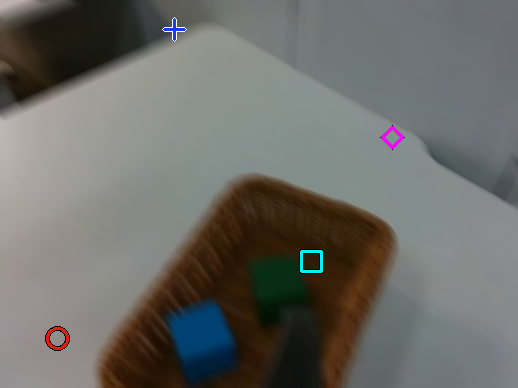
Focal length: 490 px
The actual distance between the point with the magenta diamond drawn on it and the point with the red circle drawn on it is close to 52.6 cm.
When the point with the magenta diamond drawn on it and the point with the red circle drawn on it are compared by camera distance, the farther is the point with the magenta diamond drawn on it.
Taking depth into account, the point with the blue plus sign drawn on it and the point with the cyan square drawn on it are 73.5 cm apart.
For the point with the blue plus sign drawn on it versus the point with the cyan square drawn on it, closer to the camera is the point with the cyan square drawn on it.
